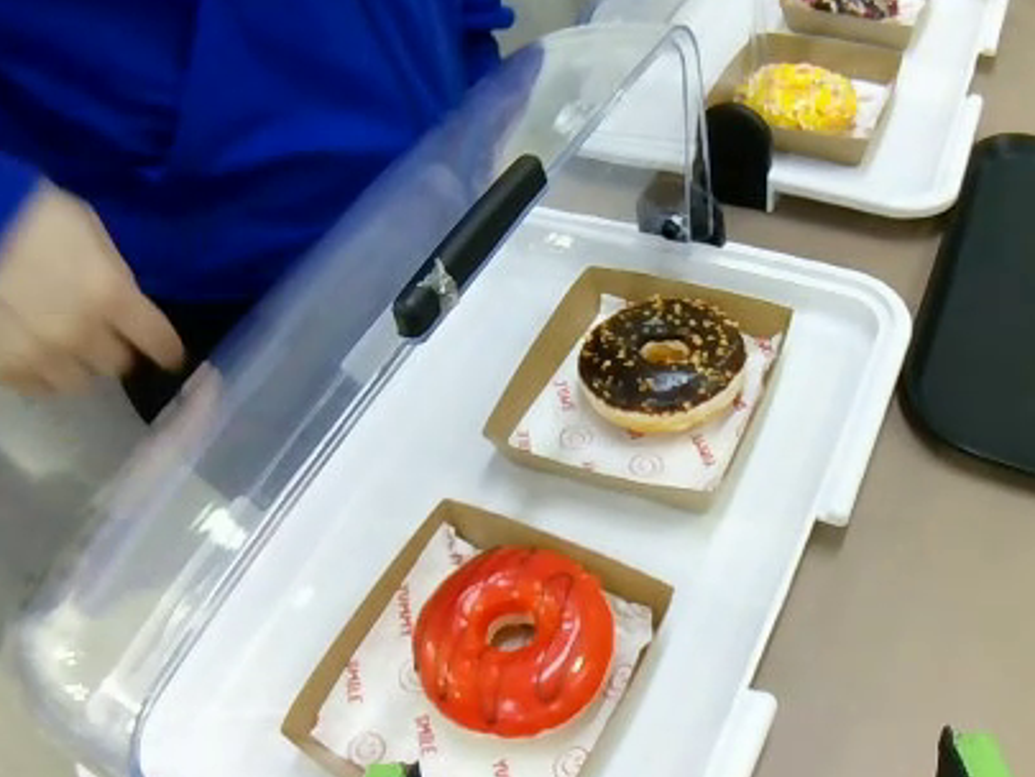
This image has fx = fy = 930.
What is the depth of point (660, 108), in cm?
51.9
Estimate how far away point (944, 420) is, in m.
0.50
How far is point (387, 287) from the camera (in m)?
0.31
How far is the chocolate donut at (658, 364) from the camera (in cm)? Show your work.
Real size ≈ 9.2 cm
Edge pixels: (578, 364), (744, 364)
Size in pixels = 744 - 578 = 166 px
Depth = focal length * real size / size in pixels = 930 * 9.2 / 166 = 51.5 cm
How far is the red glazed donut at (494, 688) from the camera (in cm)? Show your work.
Real size ≈ 8.9 cm
Edge pixels: (415, 642), (614, 642)
Size in pixels = 614 - 415 = 199 px
Depth = focal length * real size / size in pixels = 930 * 8.9 / 199 = 41.6 cm
